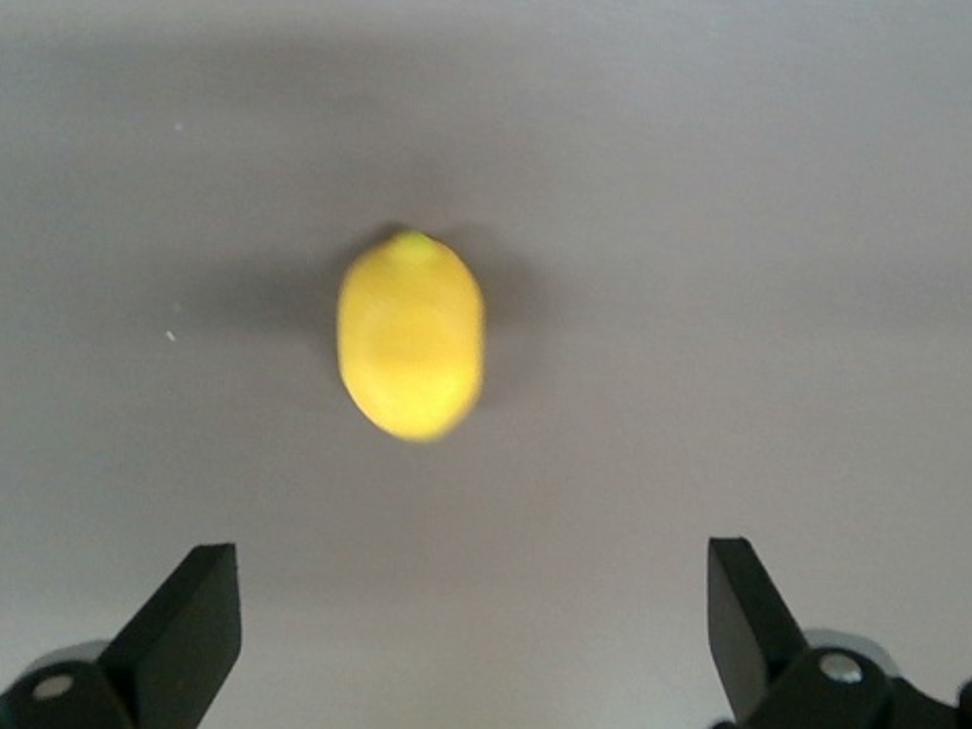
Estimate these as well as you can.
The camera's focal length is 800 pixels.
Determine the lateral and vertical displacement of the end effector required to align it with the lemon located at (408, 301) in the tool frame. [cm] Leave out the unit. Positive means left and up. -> [3.4, 2.8]
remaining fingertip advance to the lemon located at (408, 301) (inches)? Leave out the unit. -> 6.0
